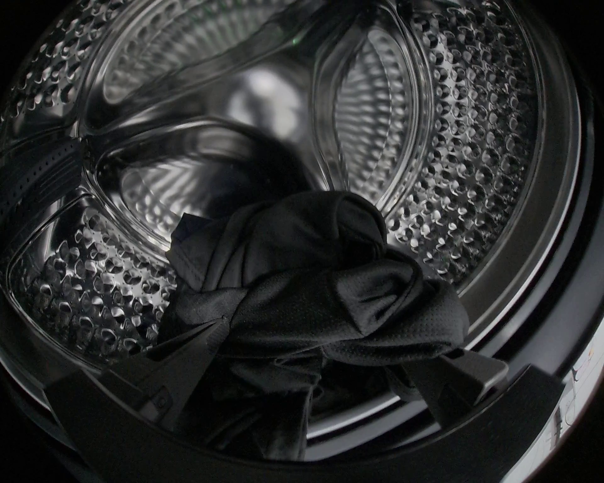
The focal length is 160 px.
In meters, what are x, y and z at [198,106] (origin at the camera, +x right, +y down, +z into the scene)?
(-0.104, -0.137, 0.118)

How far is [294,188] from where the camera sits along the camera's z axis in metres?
0.194

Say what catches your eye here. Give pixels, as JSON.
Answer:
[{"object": "bunched black garment", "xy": [315, 277]}, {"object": "perforated drum", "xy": [466, 138]}]

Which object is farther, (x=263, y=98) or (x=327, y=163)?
(x=327, y=163)

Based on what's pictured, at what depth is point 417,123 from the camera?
20.0 centimetres

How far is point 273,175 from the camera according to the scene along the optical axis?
185mm

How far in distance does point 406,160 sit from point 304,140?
186mm

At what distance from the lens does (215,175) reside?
0.546 feet

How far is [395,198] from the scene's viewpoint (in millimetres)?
258

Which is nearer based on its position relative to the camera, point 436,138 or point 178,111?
point 178,111

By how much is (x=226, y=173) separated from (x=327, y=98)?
0.460 feet

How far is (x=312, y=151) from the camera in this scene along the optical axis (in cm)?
17.3

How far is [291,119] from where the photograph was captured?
14.6 cm

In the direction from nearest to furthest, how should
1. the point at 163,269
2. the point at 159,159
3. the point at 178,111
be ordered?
the point at 178,111 → the point at 159,159 → the point at 163,269

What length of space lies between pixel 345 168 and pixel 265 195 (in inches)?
4.36

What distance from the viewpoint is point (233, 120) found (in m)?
0.137

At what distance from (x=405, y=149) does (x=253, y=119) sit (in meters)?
0.242

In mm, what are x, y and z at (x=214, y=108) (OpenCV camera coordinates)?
(-88, -135, 124)
